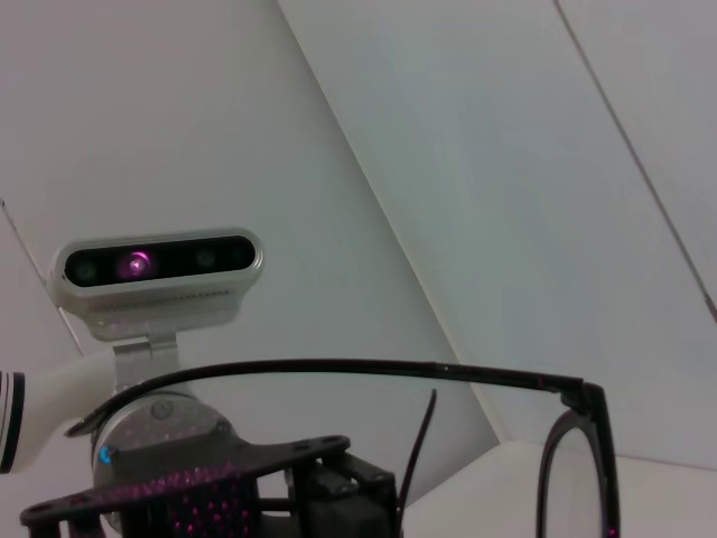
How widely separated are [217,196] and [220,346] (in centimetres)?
16.8

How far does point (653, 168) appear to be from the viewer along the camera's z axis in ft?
1.533

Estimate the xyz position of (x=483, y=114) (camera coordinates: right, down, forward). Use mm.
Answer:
(104, -138, 601)

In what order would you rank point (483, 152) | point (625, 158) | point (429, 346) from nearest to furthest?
point (625, 158) → point (483, 152) → point (429, 346)

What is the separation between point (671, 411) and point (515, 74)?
30.3 cm

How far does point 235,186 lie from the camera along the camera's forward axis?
2.538 ft

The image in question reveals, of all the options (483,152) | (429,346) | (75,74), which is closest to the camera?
(483,152)

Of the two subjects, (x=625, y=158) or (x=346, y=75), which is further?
(x=346, y=75)

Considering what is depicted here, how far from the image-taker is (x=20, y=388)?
1.263ft

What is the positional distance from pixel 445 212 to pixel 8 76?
1.545 ft

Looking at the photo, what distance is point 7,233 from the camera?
2.246 feet

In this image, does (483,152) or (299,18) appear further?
(299,18)

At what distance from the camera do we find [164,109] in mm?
753

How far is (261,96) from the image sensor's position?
2.616 ft

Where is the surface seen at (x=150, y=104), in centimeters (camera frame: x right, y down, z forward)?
(-23.6, -18.2, 74.9)

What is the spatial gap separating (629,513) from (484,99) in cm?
36.6

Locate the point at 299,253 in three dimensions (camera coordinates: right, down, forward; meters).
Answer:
(-0.078, -0.020, 0.791)

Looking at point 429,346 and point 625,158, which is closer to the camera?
point 625,158

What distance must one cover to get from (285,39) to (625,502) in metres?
0.618

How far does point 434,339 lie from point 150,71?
450mm

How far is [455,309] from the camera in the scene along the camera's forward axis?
0.803 meters

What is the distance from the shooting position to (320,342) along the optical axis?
788 mm

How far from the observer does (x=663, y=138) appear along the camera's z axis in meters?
0.448
